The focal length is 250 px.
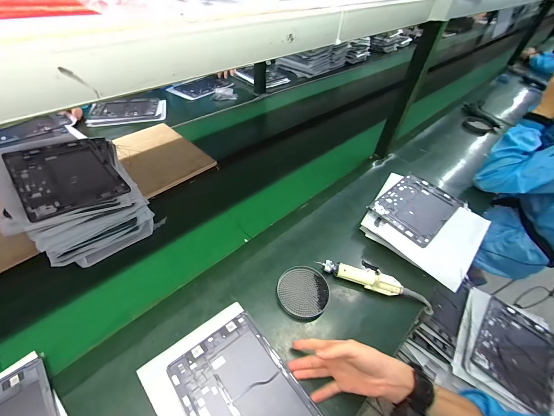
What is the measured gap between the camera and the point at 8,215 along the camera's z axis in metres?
0.45

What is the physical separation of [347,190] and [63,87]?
2.362ft

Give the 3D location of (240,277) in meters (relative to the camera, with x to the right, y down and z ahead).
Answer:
(-0.081, 0.155, 0.568)

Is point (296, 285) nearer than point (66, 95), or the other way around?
point (66, 95)

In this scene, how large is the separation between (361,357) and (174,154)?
77.9cm

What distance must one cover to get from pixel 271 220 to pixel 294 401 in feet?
1.30

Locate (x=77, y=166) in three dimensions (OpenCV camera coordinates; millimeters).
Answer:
(-446, -93, 566)

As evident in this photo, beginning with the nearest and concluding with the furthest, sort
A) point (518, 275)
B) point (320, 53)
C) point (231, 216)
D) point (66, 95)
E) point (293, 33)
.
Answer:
point (66, 95) < point (293, 33) < point (231, 216) < point (518, 275) < point (320, 53)

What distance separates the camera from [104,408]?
406 millimetres

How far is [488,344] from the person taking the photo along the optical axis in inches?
26.58

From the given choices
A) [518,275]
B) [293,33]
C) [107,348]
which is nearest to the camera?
[293,33]

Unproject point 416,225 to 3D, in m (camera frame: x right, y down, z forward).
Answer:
(0.365, 0.044, 0.663)

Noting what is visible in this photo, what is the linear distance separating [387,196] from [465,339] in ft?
1.43

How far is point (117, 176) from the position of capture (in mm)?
555

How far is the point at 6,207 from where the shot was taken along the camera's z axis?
0.45 meters

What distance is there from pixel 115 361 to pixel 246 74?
52.19 inches

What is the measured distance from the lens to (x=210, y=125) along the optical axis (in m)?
1.39

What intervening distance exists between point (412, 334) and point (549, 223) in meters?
0.65

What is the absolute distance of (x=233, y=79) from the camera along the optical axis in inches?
50.83

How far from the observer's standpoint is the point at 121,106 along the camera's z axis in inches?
42.01

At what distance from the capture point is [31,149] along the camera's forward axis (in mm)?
581

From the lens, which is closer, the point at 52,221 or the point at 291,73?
the point at 52,221

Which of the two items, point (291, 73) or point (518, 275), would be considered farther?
point (291, 73)
